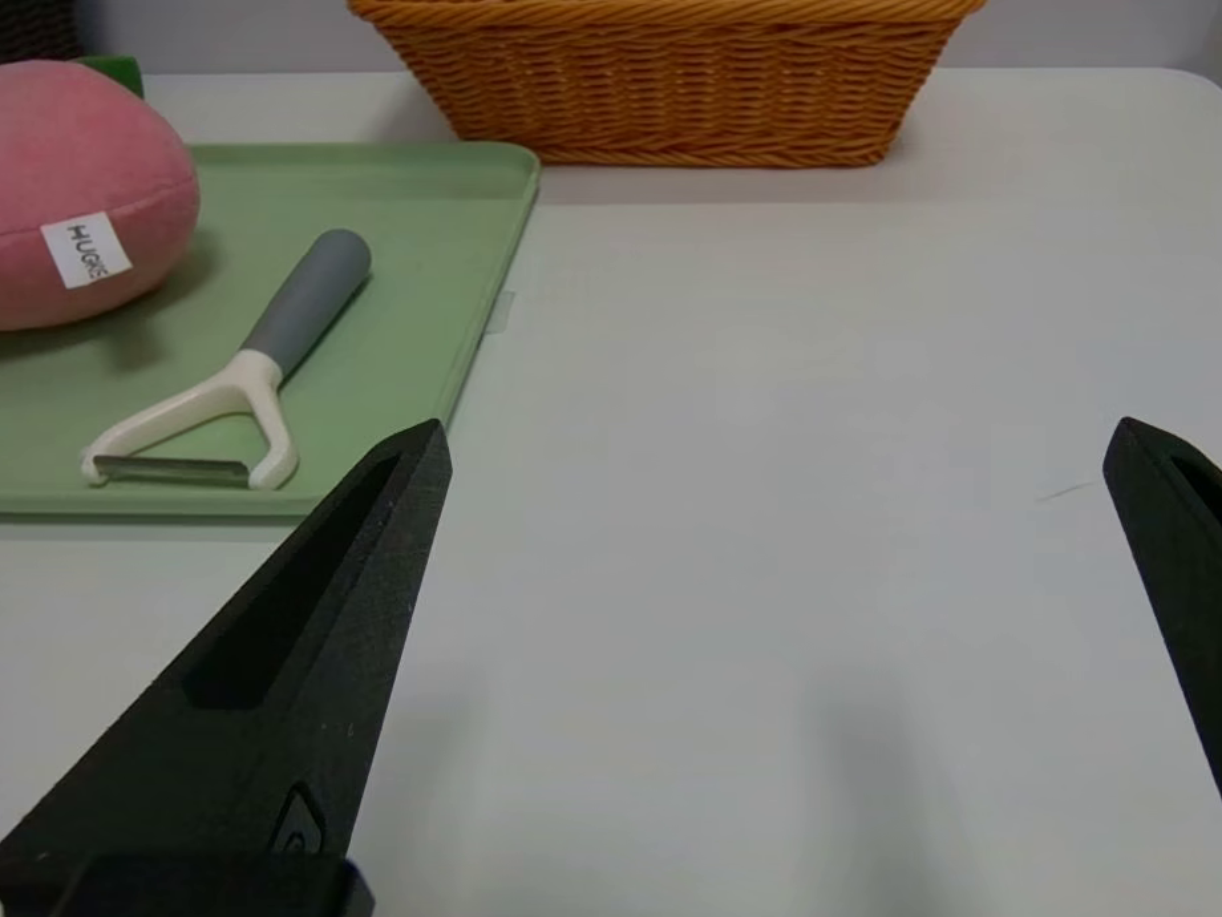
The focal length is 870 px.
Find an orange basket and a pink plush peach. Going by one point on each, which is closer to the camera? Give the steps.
Orange basket: pixel (602, 81), depth: about 41.0 cm
Pink plush peach: pixel (17, 148), depth: about 28.9 cm
Depths: 28.9 < 41.0
Answer: pink plush peach
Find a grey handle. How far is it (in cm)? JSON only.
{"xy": [330, 270], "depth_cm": 33.5}
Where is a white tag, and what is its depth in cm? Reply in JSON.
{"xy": [88, 254], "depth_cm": 29.0}
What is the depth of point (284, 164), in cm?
45.2
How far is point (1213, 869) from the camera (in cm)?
18.1
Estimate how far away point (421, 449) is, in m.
0.11
